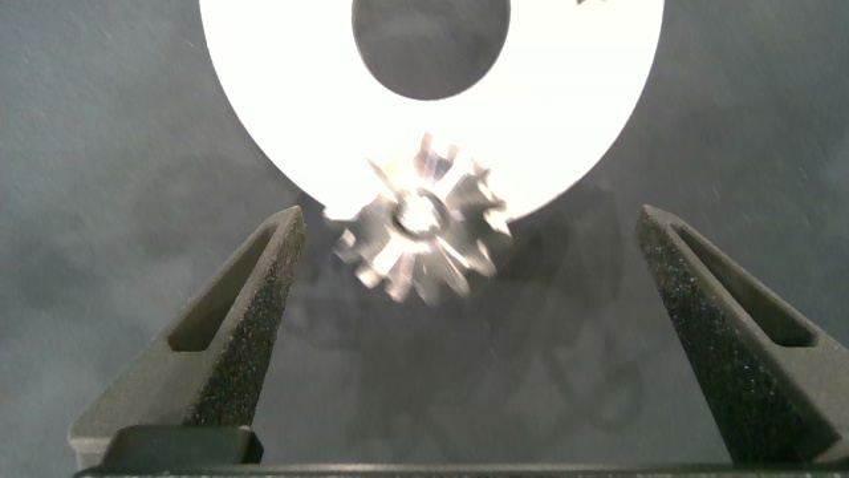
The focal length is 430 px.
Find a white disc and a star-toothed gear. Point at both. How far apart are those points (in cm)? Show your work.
White disc: at (537, 118), depth ≈ 13.8 cm
Star-toothed gear: at (422, 233), depth ≈ 10.9 cm
Difference in the image plane ≈ 5.2 cm
Depth difference = 13.8 - 10.9 = 2.9 cm
Total distance = √(difference in the image plane² + depth difference²) = √(5.2² + 2.9²) = 6.0 cm
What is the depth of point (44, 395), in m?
0.184
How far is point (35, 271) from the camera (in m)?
0.166
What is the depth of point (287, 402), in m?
0.183
